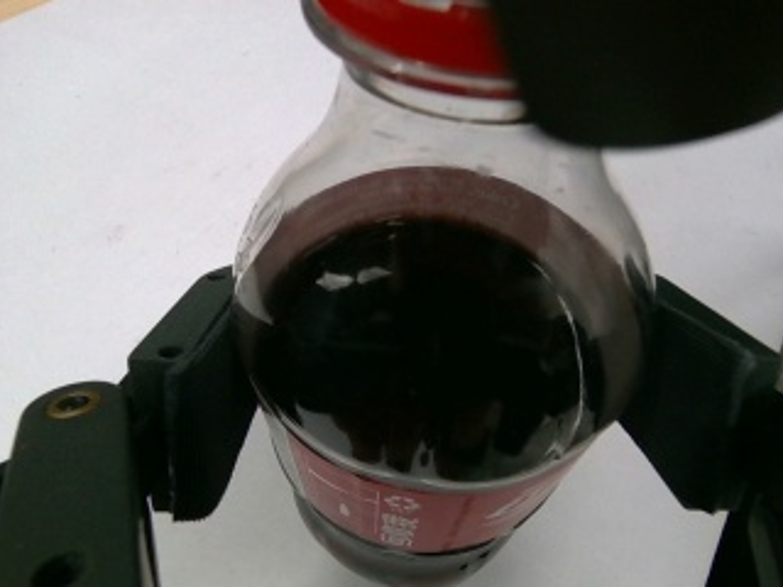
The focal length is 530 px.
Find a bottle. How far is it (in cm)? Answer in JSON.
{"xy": [444, 275], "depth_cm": 6.4}
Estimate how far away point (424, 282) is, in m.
0.064
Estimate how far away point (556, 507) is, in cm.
18.7
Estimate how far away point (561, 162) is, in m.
0.063
